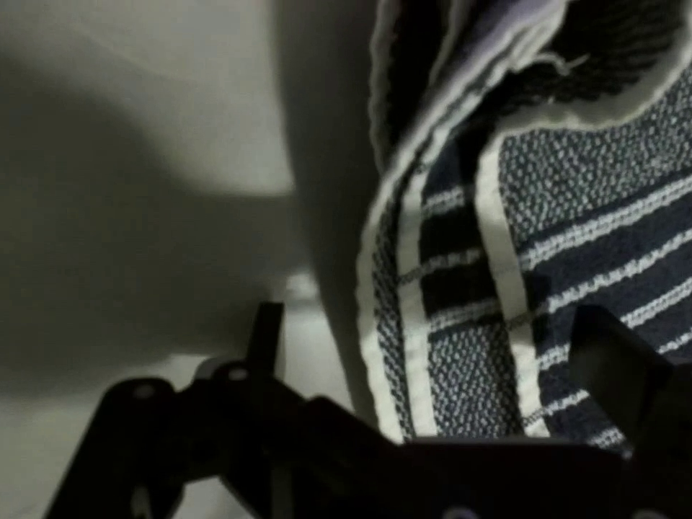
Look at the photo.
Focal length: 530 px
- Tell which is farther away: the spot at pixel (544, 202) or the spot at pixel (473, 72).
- The spot at pixel (544, 202)
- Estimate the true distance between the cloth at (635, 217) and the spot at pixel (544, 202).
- 3.6 centimeters
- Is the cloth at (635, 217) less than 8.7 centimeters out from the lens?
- No
